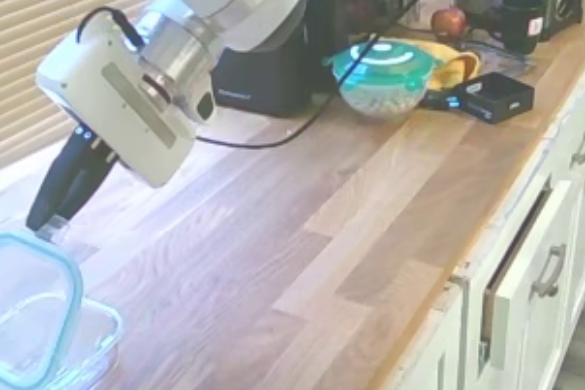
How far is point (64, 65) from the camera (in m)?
0.649
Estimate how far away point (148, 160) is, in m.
0.765
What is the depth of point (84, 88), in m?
0.665
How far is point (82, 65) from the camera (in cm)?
65.4
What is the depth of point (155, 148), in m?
0.769
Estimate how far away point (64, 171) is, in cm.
70.2
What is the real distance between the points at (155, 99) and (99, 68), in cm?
8.4
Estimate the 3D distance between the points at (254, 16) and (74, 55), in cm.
15.7
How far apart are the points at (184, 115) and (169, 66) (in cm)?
7.1
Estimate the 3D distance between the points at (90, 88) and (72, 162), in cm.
7.6
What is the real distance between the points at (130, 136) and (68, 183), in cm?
7.3
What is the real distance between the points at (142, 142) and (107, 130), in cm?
5.0
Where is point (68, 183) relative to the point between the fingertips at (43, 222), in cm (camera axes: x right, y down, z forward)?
2.5, -3.6, -0.6
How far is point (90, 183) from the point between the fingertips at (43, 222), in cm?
5.4
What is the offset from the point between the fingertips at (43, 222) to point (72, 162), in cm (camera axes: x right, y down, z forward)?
2.8, -5.5, -0.4
